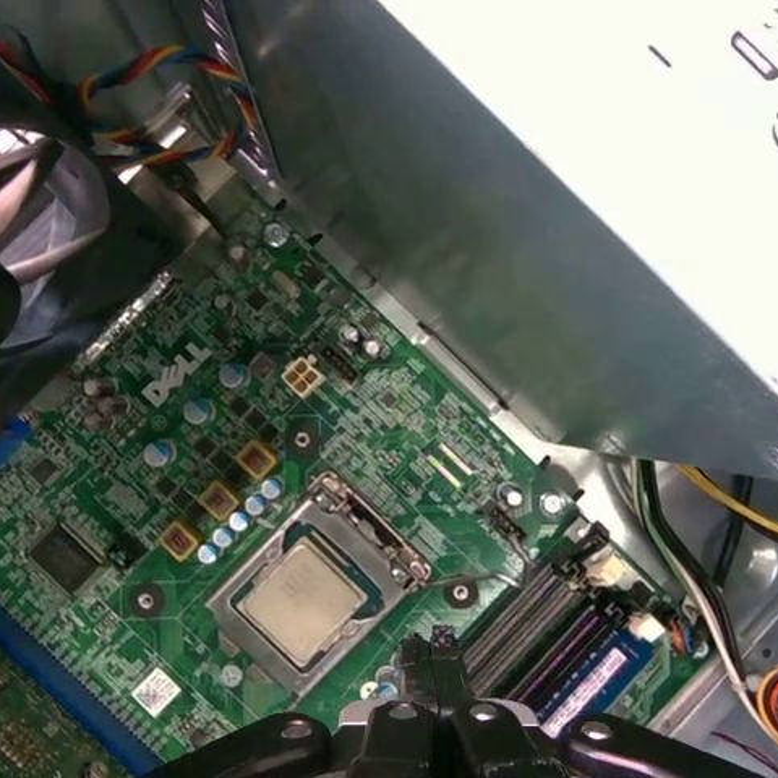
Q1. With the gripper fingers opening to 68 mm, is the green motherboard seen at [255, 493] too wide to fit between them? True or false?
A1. true

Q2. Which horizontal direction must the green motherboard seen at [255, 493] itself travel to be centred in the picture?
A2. right

